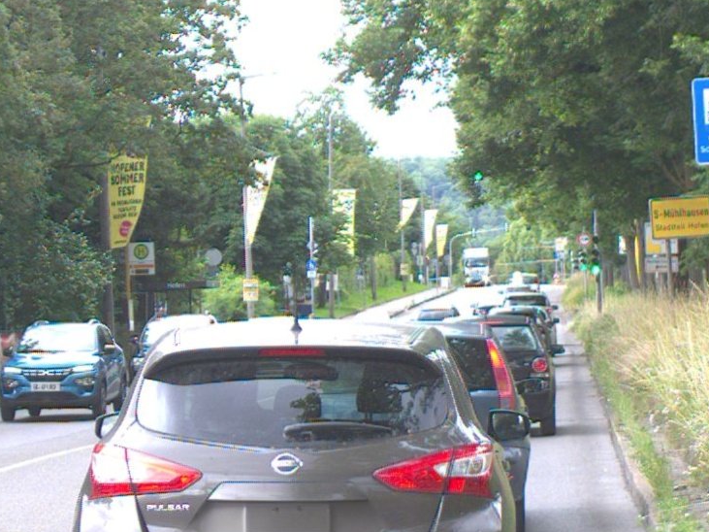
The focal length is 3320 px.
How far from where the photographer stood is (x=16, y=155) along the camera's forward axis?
210 ft

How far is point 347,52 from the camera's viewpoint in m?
63.0

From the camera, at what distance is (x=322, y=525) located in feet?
40.8

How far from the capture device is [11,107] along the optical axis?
62.1m

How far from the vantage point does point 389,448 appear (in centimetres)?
1258

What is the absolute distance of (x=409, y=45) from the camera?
6133cm
